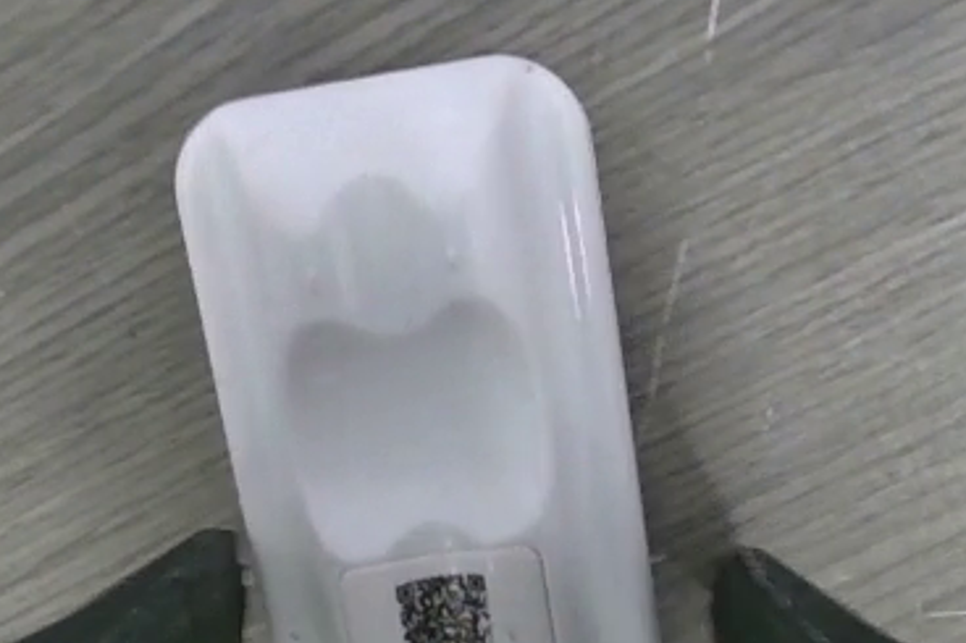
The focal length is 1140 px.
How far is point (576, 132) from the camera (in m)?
0.13
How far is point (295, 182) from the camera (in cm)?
13.2
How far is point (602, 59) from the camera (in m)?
0.14
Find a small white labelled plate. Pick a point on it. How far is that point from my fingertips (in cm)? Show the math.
Where the fingertips would meet: at (476, 573), depth ~ 14.9 cm
Small white labelled plate: at (389, 198), depth ~ 12.9 cm
Forward = object depth - fingertip depth = 12.9 - 14.9 = -2.0 cm
Right of the fingertips ~ -0.9 cm
Down from the fingertips ~ -4.5 cm
Distance = sqrt(forward**2 + right**2 + down**2) = sqrt((-2.0)**2 + (-0.9)**2 + (-4.5)**2) = 5.0 cm
